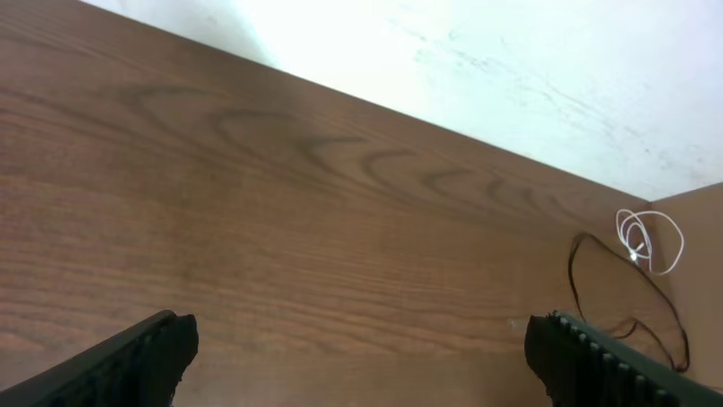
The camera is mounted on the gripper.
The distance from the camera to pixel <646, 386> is 6.1cm.
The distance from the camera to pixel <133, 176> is 37.1cm.
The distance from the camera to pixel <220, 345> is 36.5cm.
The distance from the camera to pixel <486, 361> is 51.6cm.
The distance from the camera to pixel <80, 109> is 36.6cm.
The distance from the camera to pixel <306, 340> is 40.6cm.
